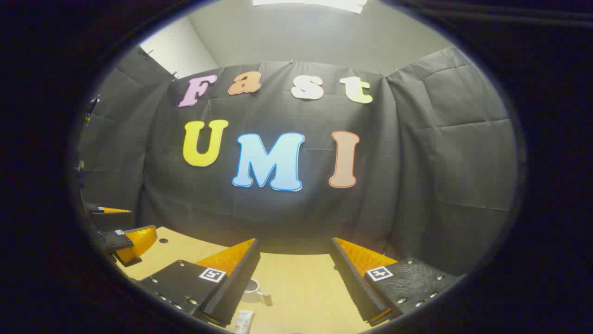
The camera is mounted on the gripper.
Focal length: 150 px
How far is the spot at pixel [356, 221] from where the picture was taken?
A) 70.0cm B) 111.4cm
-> A
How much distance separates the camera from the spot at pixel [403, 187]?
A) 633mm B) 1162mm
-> A
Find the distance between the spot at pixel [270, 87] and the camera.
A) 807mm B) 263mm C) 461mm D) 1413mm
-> A
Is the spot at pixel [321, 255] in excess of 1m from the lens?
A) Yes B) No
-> B
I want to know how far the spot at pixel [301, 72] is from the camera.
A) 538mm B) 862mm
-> B
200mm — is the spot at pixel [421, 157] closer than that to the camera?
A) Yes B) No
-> B
